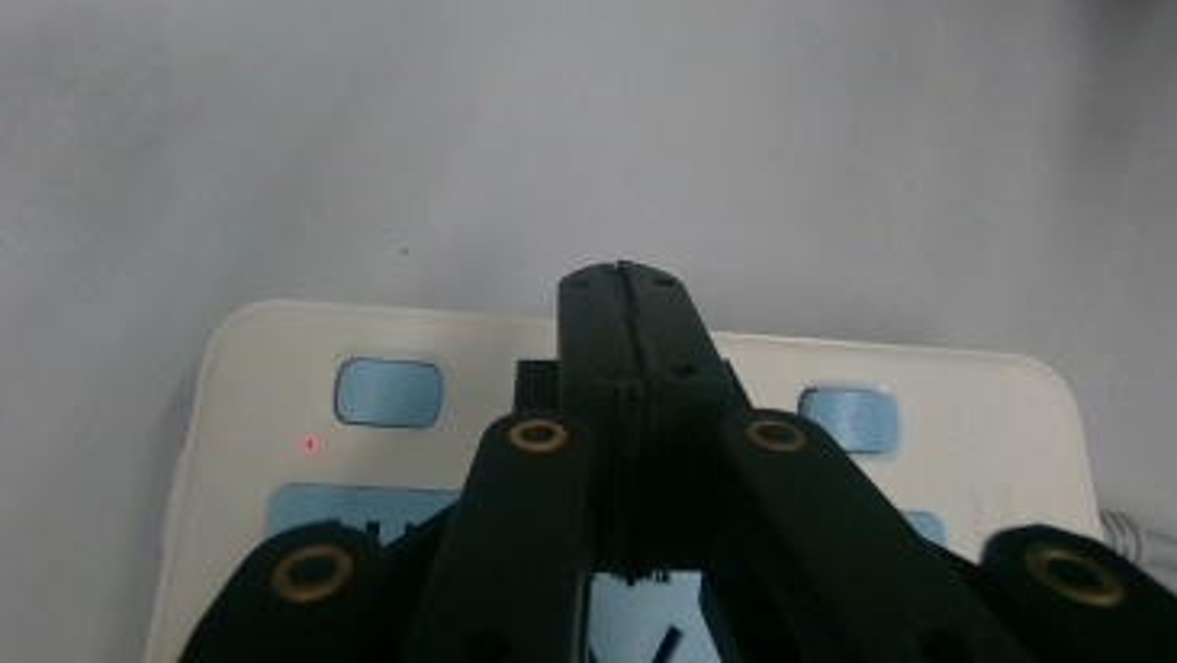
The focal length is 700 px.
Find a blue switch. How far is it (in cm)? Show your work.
Pixel: (387, 387)
Edges: (336, 392), (442, 392)
Apparent size = 442 - 336 = 106 px
Real size: about 1.8 cm
Distance = focal length * real size / apparent size = 700 * 1.8 / 106 = 11.9 cm
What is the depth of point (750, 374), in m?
0.131
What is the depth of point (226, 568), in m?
0.111
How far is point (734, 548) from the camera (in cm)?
6.8
